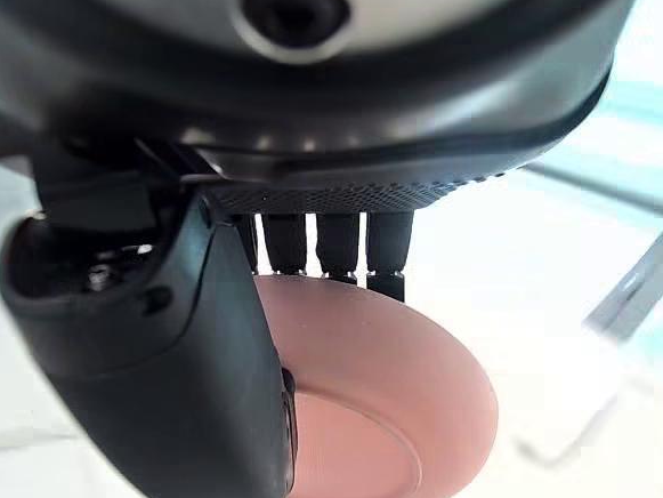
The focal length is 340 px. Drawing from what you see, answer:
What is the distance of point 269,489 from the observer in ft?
0.26

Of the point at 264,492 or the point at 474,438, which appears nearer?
the point at 264,492

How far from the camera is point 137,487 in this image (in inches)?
2.57

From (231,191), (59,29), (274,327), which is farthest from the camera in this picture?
(274,327)

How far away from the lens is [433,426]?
11.1 cm

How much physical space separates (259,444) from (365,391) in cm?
4.5

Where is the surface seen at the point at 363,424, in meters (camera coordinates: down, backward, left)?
(0.058, -0.113, -0.010)

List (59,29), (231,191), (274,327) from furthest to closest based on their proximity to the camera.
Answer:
(274,327)
(231,191)
(59,29)

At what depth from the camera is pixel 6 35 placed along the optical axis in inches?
1.59

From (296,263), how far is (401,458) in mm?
76

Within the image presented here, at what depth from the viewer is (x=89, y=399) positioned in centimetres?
5.3

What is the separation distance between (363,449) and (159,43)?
124 millimetres

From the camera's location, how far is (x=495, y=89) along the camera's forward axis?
4.8 cm

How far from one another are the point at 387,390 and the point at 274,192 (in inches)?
3.02

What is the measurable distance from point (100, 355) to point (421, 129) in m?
0.06

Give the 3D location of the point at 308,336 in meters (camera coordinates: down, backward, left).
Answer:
(0.029, -0.113, 0.008)

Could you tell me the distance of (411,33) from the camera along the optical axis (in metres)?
0.04

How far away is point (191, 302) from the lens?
5.4cm

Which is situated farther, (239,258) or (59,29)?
(239,258)

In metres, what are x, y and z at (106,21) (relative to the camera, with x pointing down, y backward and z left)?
(-0.027, -0.041, 0.027)

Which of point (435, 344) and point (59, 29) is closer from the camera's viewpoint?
point (59, 29)

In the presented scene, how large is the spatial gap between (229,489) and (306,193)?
0.07 m

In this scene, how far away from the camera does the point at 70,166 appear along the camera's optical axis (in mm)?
50
